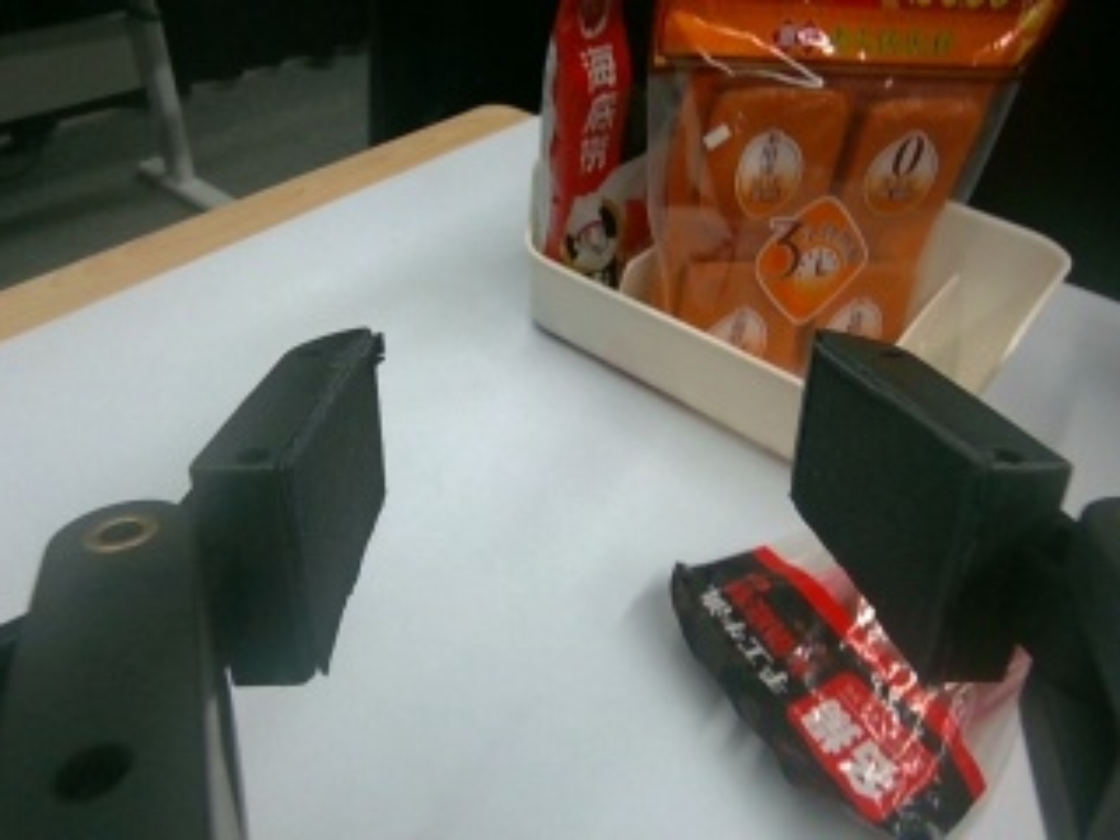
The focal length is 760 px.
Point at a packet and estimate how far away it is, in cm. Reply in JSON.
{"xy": [859, 726], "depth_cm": 25.5}
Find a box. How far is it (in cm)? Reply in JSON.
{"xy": [992, 267], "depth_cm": 38.0}
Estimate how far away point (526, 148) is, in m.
0.611
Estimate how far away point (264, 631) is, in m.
0.074
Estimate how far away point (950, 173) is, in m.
0.347
